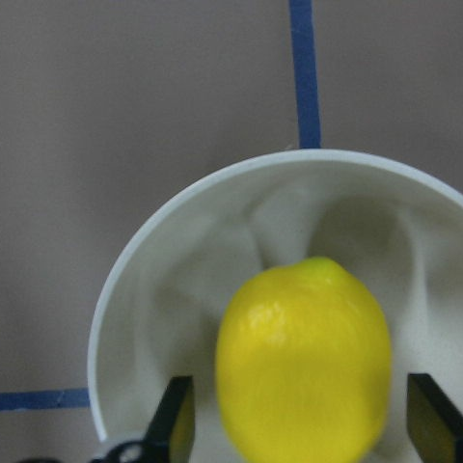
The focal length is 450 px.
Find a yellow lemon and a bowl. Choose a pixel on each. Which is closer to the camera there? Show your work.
Yellow lemon: at (305, 352), depth ≈ 15.3 cm
Bowl: at (454, 288), depth ≈ 19.8 cm
Compare the depths: 15.3 < 19.8
Closer to the camera: yellow lemon
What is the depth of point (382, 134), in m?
0.201
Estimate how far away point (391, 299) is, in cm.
21.0
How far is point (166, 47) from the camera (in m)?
0.204
